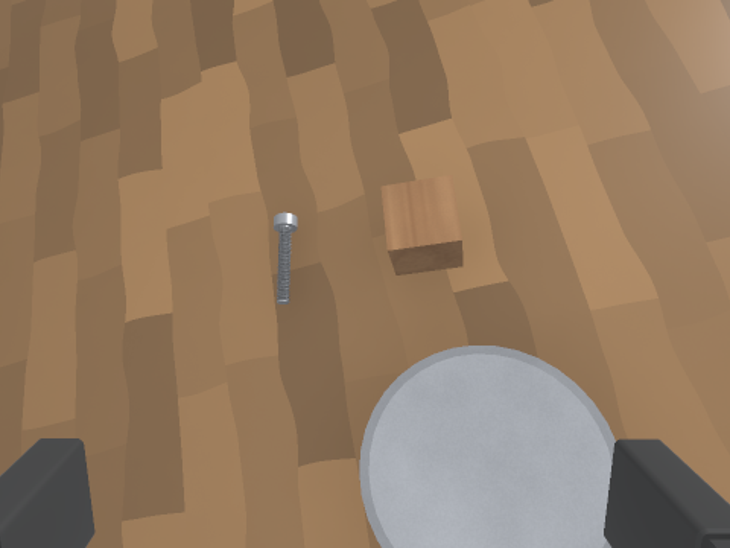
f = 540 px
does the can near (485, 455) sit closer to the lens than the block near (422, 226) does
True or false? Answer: True
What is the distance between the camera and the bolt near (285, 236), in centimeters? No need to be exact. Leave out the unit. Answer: 25
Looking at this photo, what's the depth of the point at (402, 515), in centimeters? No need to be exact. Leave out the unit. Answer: 18
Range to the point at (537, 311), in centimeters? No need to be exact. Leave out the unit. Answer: 23
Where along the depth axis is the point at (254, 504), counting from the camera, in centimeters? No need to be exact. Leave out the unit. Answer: 22
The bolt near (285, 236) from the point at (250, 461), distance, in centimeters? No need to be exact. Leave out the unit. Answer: 10
